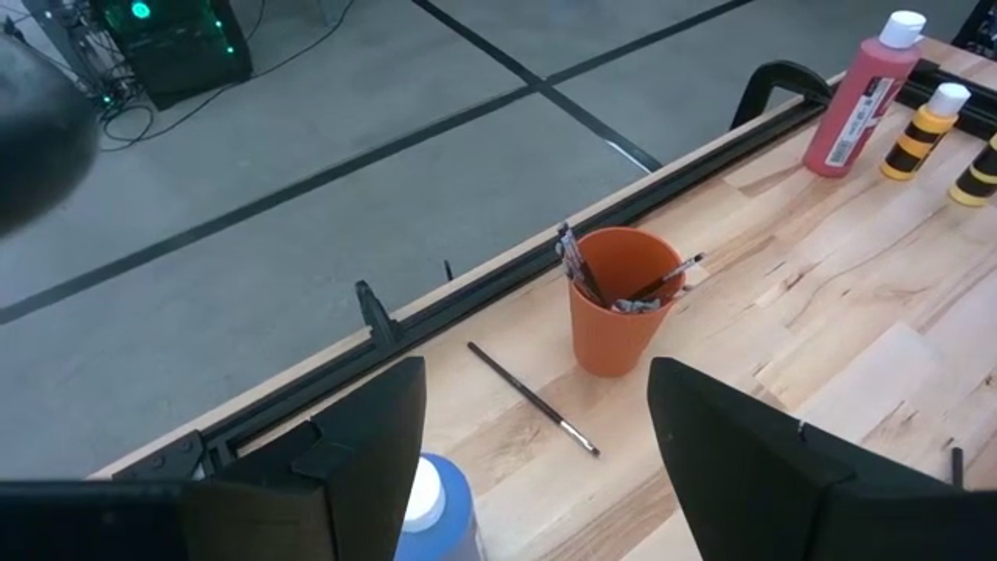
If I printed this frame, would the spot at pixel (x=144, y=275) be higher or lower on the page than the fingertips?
In the frame, the spot at pixel (x=144, y=275) appears higher than the fingertips.

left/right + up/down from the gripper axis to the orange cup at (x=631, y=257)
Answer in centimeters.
To line the gripper up with the orange cup at (x=631, y=257) in its own frame, it should move 8.8 centimeters to the right and 5.6 centimeters down.

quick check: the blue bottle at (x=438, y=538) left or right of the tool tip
The blue bottle at (x=438, y=538)? left.

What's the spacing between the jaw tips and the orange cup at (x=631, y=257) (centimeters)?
It measures 29.2 centimeters.

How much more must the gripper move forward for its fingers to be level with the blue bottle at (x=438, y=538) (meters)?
0.074 meters more.

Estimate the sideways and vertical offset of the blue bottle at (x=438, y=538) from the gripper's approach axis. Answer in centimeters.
It's 3.8 centimeters to the left and 12.5 centimeters down in the gripper's frame.

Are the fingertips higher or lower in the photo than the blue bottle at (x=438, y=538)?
The fingertips are higher in the photo.

